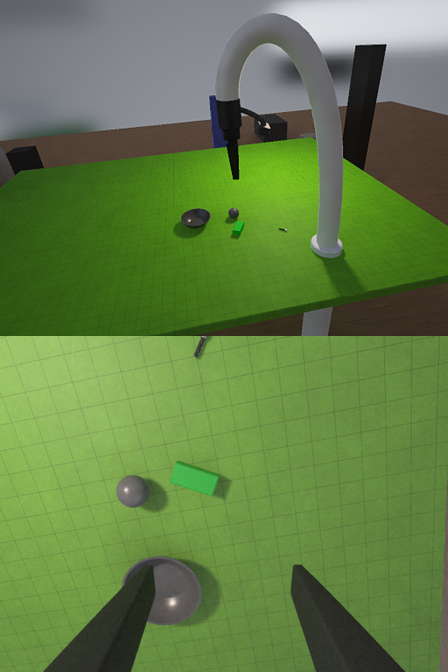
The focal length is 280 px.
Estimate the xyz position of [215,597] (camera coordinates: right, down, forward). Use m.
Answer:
(-0.012, 0.135, 0.413)

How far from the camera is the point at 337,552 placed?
38.9 cm

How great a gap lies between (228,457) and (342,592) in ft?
0.833

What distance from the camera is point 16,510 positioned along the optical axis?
0.378 m

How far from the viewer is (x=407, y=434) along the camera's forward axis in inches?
13.47

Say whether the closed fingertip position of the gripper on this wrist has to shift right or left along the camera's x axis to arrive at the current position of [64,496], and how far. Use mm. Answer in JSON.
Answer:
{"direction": "left", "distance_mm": 209}

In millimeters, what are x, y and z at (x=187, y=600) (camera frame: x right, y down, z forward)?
(-52, 136, 400)

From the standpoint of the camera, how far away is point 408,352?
1.037 feet

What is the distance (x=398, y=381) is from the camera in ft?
1.067

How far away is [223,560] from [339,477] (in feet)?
0.623

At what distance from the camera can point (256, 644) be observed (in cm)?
43.7

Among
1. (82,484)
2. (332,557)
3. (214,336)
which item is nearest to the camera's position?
(214,336)

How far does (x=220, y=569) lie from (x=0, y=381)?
1.166 ft

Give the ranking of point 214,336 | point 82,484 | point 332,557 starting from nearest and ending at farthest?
point 214,336
point 82,484
point 332,557

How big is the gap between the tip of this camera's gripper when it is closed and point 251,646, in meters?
0.357

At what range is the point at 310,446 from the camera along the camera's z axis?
0.348 m

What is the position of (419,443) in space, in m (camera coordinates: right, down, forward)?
(0.238, -0.074, 0.345)

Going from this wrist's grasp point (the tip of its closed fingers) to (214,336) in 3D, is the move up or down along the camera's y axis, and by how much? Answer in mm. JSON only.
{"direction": "up", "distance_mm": 222}

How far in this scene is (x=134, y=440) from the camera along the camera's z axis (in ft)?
1.145

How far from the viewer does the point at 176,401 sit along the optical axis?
33.5 cm

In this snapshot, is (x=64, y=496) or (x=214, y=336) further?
(x=64, y=496)

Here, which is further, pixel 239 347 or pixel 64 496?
pixel 64 496

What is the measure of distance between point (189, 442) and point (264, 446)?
0.303 feet

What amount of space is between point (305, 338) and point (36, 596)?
497 millimetres

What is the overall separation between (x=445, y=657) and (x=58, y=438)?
1.897 m

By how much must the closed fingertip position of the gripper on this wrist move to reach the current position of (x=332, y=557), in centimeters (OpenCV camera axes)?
(15.1, 3.8, 25.6)
